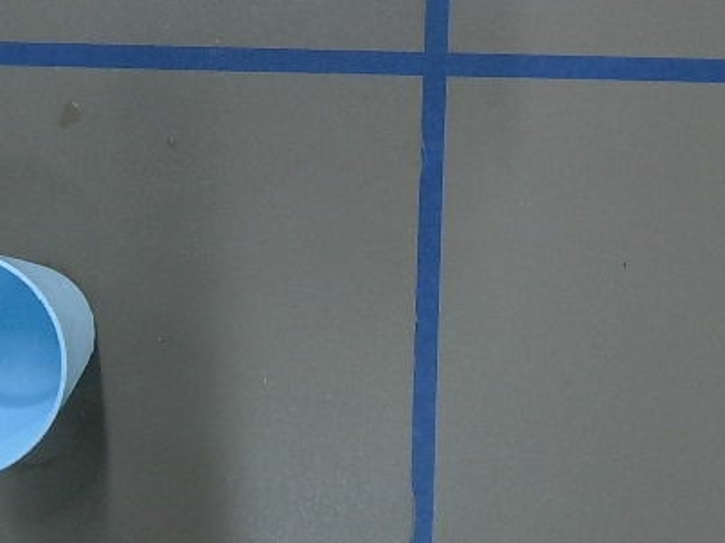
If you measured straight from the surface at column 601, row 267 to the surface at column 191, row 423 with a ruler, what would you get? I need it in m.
0.187 metres or so.

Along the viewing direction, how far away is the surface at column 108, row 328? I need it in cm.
The surface at column 108, row 328 sits about 34.9 centimetres away.

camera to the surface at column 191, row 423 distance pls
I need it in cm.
It's about 35.4 centimetres away.

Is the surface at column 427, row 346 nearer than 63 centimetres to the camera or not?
Yes.

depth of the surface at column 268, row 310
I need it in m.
I'd estimate 0.354 metres.

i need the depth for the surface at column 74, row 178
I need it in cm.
Looks like 34.2 centimetres.

